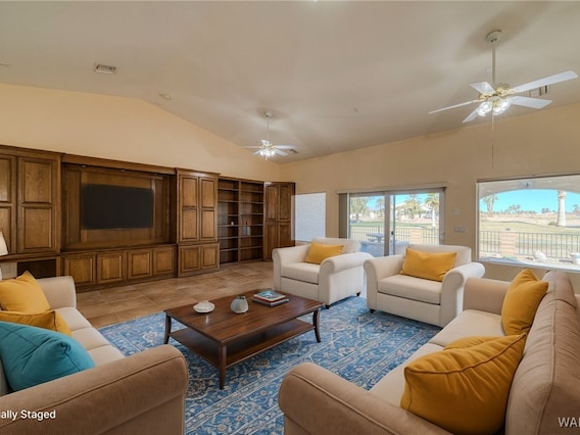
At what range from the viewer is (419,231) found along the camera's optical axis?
212 inches

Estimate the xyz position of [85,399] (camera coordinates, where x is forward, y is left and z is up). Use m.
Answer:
(0.88, 0.68, -0.60)

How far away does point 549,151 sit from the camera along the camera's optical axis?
3915 millimetres

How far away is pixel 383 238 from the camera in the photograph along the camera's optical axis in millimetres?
5833

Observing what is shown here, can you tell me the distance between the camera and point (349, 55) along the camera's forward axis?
321cm

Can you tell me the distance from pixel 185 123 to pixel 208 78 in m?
2.17

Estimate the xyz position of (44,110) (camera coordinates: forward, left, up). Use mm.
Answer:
(4365, 4033, 1752)

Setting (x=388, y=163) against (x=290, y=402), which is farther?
(x=388, y=163)

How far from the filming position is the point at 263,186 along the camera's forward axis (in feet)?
24.3

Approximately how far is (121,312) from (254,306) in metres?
2.07

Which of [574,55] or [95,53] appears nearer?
[574,55]

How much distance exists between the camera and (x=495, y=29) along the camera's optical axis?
8.56 ft

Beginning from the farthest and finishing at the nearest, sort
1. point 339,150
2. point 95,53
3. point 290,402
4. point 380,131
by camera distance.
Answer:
point 339,150 > point 380,131 > point 95,53 > point 290,402

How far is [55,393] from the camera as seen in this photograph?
0.86 meters

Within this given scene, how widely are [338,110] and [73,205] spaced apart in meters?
4.91

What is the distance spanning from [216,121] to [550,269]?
21.2 ft

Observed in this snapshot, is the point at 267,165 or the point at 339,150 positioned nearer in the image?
the point at 339,150

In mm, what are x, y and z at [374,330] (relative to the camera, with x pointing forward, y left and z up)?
(2987, -939, -1260)

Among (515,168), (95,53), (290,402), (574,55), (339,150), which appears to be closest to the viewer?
(290,402)

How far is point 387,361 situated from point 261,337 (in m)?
1.13

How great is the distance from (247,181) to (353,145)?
2848mm

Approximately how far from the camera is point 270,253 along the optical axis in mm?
7572

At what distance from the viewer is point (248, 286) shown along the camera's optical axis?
189 inches
